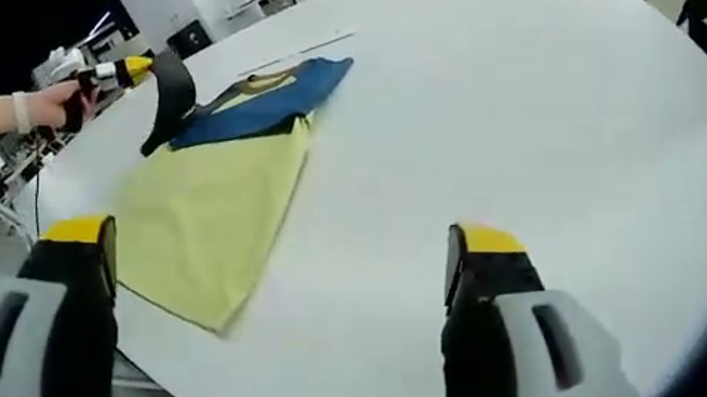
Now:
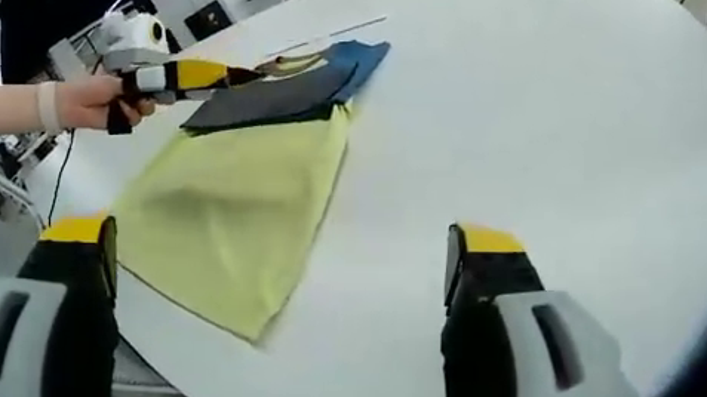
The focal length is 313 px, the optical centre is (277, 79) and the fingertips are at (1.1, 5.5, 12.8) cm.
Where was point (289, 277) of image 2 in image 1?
[250, 275]
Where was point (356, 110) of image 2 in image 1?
[317, 123]
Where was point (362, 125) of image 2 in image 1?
[323, 137]
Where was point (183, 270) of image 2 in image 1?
[156, 272]
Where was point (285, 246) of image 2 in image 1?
[247, 248]
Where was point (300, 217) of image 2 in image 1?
[261, 221]
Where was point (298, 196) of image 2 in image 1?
[260, 203]
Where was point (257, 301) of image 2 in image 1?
[222, 296]
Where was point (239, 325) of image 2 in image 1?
[204, 318]
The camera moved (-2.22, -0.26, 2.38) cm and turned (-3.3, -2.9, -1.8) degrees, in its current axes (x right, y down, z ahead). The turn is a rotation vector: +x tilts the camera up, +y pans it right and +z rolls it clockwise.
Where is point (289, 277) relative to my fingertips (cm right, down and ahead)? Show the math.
Match in image 1: (250, 275)
Lens distortion: too large to triangulate
Depth ≈ 18.0 cm
Right of the camera ≈ 0.8 cm
Down from the camera ≈ 13.4 cm
From the fingertips = (right, down, depth) - fingertips = (0.8, 13.4, 18.0) - (1.1, 5.5, 12.8) = (-0.3, 7.9, 5.2) cm
Between the fingers? no
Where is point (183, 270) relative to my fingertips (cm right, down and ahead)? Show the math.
Match in image 1: (156, 272)
Lens distortion: too large to triangulate
Depth ≈ 22.9 cm
Right of the camera ≈ -8.3 cm
Down from the camera ≈ 16.8 cm
From the fingertips = (right, down, depth) - fingertips = (-8.3, 16.8, 22.9) - (1.1, 5.5, 12.8) = (-9.4, 11.3, 10.1) cm
Between the fingers? no
